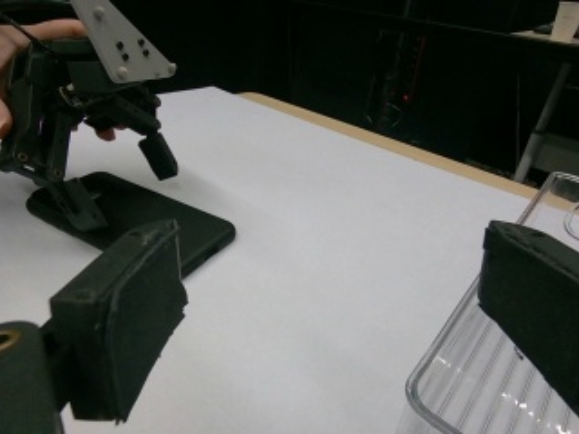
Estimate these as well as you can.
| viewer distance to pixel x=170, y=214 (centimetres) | 32.0 |
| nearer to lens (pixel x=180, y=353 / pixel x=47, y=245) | pixel x=180, y=353 |
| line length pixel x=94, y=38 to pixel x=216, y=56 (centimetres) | 117.7 |
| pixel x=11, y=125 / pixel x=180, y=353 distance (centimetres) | 18.8 |
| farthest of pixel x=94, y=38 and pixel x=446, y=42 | pixel x=446, y=42 |
